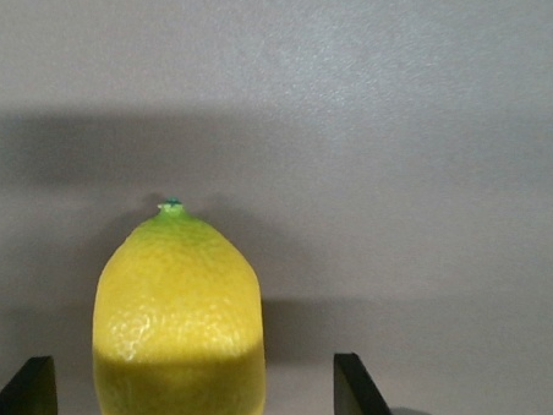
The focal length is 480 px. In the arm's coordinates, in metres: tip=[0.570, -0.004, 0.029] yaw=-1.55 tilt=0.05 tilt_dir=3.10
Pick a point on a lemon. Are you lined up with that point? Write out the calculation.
Lemon: pixel (179, 349)
Spot straight below the gripper: (195, 361)
Gap right in the picture ≈ -0.003 m
Gap up in the picture ≈ 0.019 m
Picture right, in the arm's axes = (cos(yaw), sin(yaw)) = (cos(-1.55), sin(-1.55)) = (0.021, -1.000)
Picture up, in the arm's axes = (-sin(yaw), cos(yaw)) = (1.000, 0.021)
Move = gap right * picture right + gap up * picture up = -0.003 * (0.021, -1.000) + 0.019 * (1.000, 0.021) = (0.019, 0.003) m
Target = tip + move = (0.570, -0.004) + (0.019, 0.003) = (0.589, -0.001) m
Distance to move = sqrt(0.019^2 + 0.003^2) = 0.019 m
Lined up (within 0.02 m)? 0.019 < 0.02, so yes
